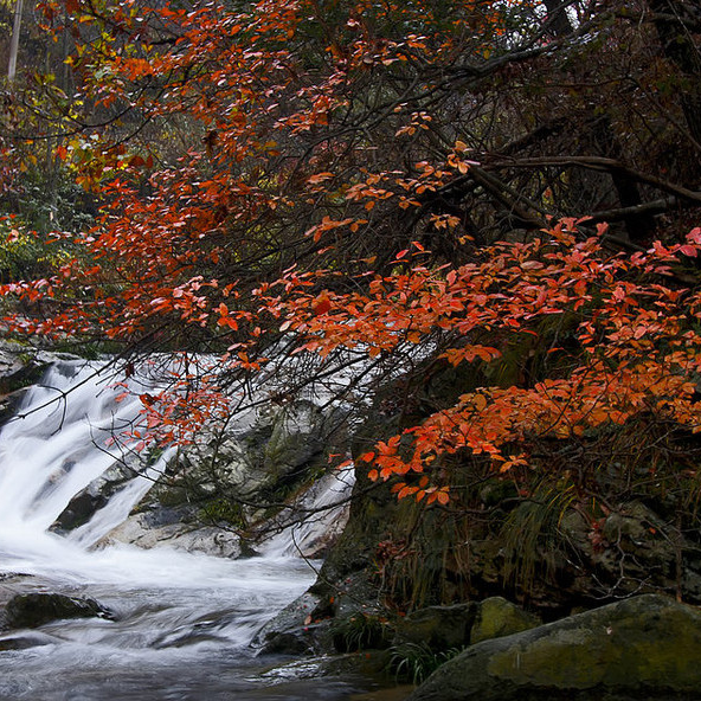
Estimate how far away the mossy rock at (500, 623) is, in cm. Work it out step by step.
Edge pixels: (469, 638), (540, 620)
Actual span ≈ 39.1 cm
Span in the image = √((540 − 469)² + (638 − 620)²) = 73 px
Focal length ≈ 850 px
Depth = focal length × actual span ÷ span in the image = 850 × 39.1 ÷ 73 = 455.3 cm
